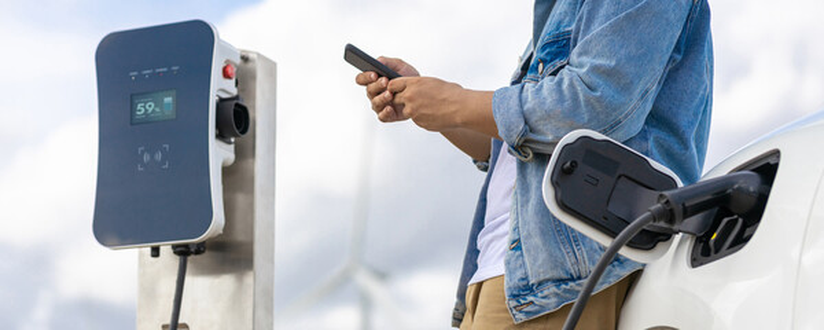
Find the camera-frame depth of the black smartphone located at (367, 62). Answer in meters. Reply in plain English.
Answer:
The black smartphone located at (367, 62) has a depth from the camera of 2.53 metres.
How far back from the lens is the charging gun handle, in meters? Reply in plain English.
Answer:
The charging gun handle is at a depth of 1.85 metres.
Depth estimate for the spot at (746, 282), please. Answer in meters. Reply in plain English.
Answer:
Seen from the camera, the spot at (746, 282) lies at a depth of 1.78 metres.
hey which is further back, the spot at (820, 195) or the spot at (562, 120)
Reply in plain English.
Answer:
For the spot at (820, 195) versus the spot at (562, 120), the deeper object is the spot at (562, 120).
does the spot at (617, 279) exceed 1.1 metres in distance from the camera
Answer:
Yes.
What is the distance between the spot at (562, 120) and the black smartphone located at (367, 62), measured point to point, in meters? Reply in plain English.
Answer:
The spot at (562, 120) and the black smartphone located at (367, 62) sit about 0.47 metres from each other.
